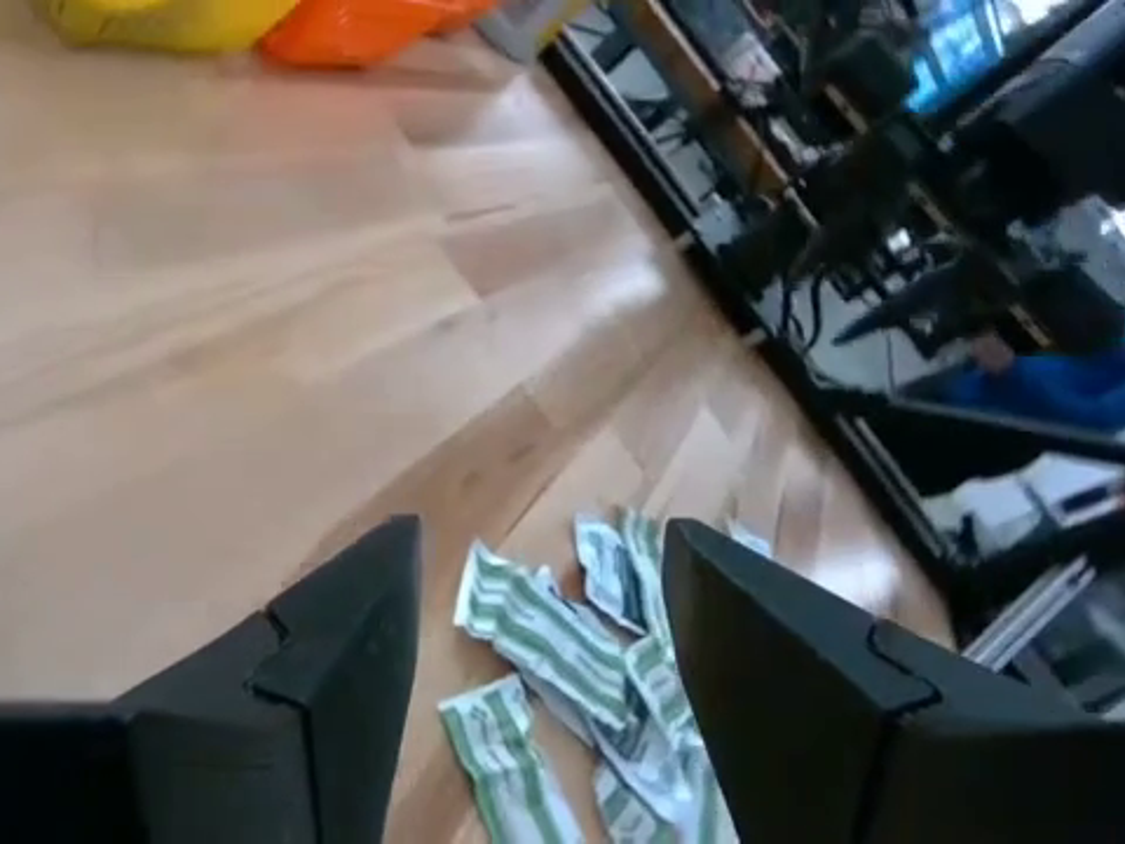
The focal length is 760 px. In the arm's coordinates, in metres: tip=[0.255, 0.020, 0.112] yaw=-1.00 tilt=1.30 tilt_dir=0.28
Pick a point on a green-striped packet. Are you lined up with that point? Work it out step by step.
Green-striped packet: pixel (486, 716)
Going straight down, the gripper lands at: (158, 784)
Gap right in the picture ~ 0.093 m
Gap up in the picture ~ 0.045 m
Picture right, in the arm's axes = (cos(yaw), sin(yaw)) = (cos(-1.00), sin(-1.00)) = (0.540, -0.841)
Picture up, in the arm's axes = (-sin(yaw), cos(yaw)) = (0.841, 0.540)
Move = gap right * picture right + gap up * picture up = 0.093 * (0.540, -0.841) + 0.045 * (0.841, 0.540) = (0.088, -0.054) m
Goal = tip + move = (0.255, 0.020) + (0.088, -0.054) = (0.343, -0.034) m
Distance to move = sqrt(0.088**2 + (-0.054)**2) = 0.103 m
Lined up (within 0.02 m)? 0.103 >= 0.02, so no
